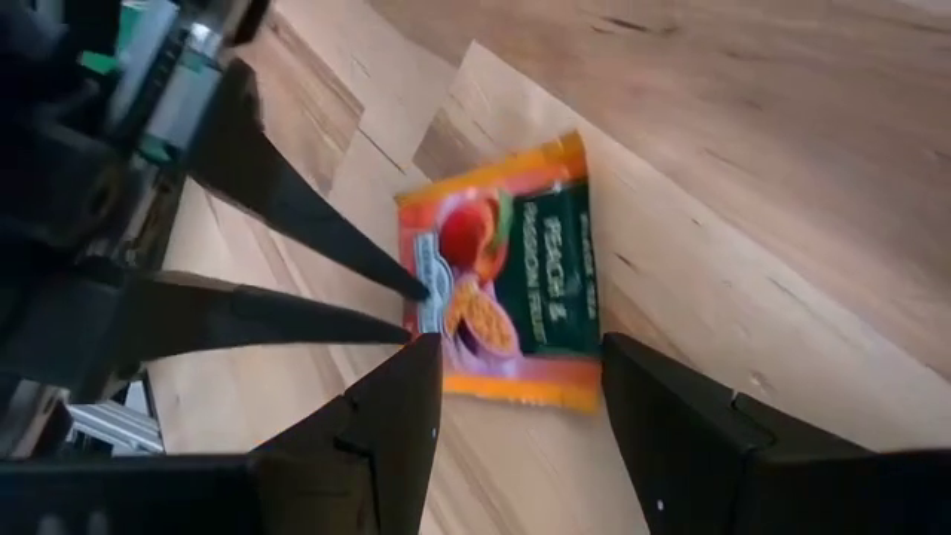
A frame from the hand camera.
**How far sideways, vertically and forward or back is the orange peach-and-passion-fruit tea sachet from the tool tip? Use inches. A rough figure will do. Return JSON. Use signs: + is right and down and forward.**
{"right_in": 0, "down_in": -1, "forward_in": 1}

